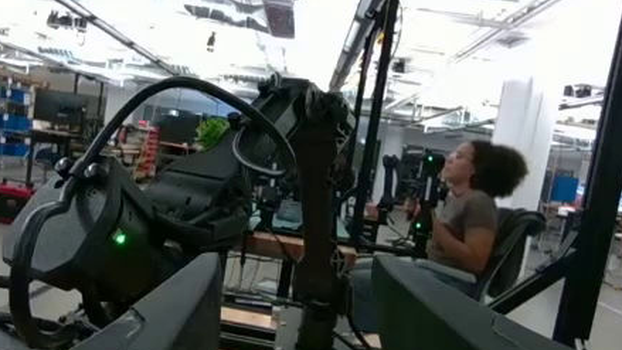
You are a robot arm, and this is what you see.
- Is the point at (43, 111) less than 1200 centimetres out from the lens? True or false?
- true
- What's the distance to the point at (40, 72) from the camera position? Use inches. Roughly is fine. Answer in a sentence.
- The distance between the lens and the point at (40, 72) is 202 inches.
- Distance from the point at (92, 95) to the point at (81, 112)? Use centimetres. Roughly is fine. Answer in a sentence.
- The distance separating the point at (81, 112) and the point at (92, 95) is roughly 25 centimetres.
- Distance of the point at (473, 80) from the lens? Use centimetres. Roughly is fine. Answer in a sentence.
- From the lens, the point at (473, 80) is about 526 centimetres away.
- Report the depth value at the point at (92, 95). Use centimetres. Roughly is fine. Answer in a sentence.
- Relative to the camera, the point at (92, 95) sits at a depth of 526 centimetres.
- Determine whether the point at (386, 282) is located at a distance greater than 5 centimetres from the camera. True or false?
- true
